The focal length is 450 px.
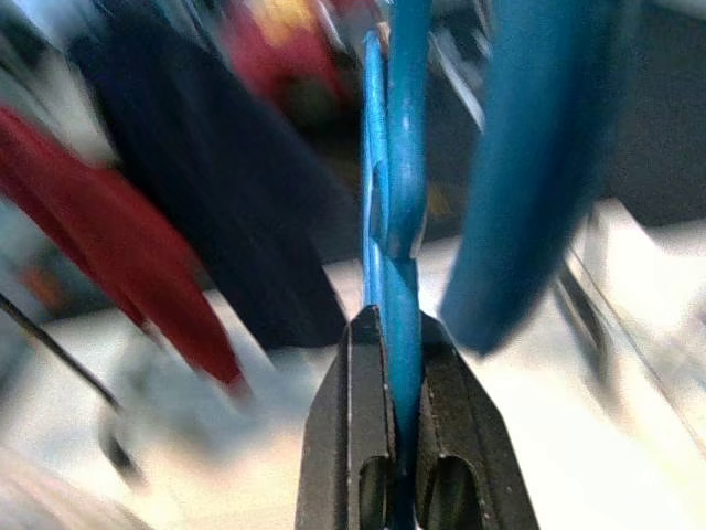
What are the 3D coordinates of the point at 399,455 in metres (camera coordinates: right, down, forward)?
(0.008, 0.031, 0.072)

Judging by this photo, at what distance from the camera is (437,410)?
0.233ft

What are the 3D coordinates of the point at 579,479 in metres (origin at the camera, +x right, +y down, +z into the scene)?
(0.385, 0.368, 0.763)

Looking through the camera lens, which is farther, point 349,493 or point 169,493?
point 169,493

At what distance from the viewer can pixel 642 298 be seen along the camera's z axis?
0.941m

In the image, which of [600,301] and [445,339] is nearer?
[445,339]

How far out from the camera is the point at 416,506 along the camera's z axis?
2.77 inches

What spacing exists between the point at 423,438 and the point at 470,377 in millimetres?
15

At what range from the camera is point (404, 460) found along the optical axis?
72 mm

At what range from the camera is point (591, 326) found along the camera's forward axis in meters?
0.822

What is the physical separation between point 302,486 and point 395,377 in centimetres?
2.2

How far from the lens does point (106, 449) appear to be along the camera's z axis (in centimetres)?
89.3

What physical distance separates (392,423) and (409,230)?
0.031 metres

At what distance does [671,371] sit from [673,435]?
0.122 metres

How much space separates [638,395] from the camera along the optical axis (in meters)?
0.824

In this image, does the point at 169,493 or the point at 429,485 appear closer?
the point at 429,485

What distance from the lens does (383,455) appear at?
0.064 metres

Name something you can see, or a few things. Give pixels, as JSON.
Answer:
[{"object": "hanger", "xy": [397, 189]}]
